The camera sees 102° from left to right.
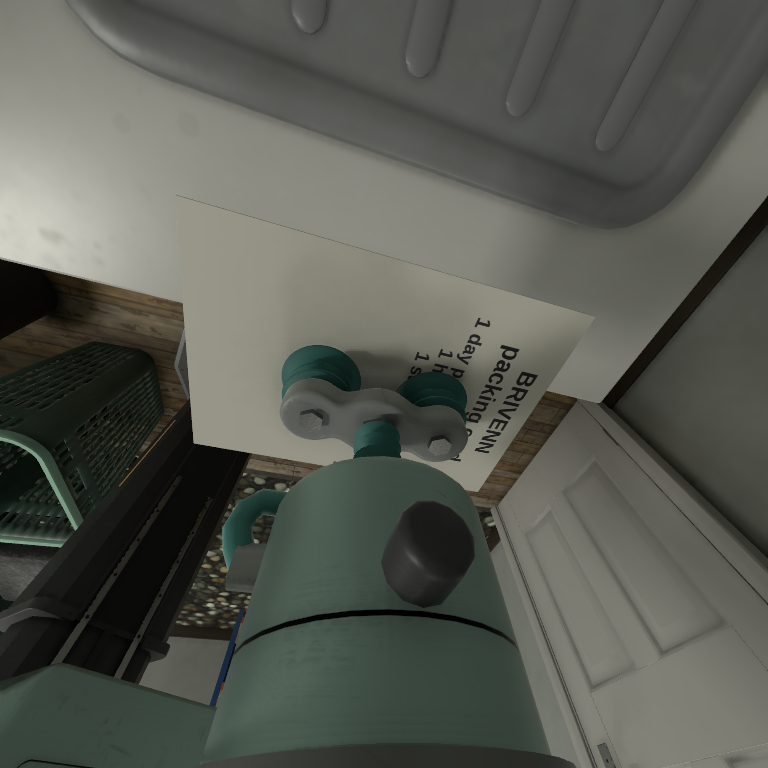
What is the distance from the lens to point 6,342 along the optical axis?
1.190m

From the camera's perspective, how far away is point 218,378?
128 millimetres

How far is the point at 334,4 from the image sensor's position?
0.548 feet

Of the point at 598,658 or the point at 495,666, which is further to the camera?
the point at 598,658

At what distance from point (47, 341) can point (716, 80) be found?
1802mm

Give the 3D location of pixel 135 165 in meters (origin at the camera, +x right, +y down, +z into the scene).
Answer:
(-0.175, -0.154, 0.219)

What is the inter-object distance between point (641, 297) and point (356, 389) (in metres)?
0.297

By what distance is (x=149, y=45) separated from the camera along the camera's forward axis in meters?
0.171

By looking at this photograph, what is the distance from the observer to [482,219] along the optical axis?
24.2 cm

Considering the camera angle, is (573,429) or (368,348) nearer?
(368,348)

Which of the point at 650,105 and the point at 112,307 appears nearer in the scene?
the point at 650,105

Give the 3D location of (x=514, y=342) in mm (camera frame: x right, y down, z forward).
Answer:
(51, -16, 122)

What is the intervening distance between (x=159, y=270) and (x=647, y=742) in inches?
62.45

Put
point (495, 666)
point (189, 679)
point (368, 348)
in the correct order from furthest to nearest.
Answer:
point (189, 679) → point (368, 348) → point (495, 666)

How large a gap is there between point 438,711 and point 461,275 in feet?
0.889

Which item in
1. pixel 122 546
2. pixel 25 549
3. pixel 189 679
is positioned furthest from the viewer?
pixel 189 679

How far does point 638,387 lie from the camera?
1245 mm

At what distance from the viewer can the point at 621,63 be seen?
182mm

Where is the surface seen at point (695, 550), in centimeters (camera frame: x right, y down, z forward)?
(87.6, 46.8, 87.1)

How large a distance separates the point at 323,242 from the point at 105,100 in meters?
0.233

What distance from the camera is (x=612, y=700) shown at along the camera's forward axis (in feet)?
3.262

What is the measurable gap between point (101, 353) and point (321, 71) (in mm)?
1378

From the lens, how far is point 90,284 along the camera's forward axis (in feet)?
3.547
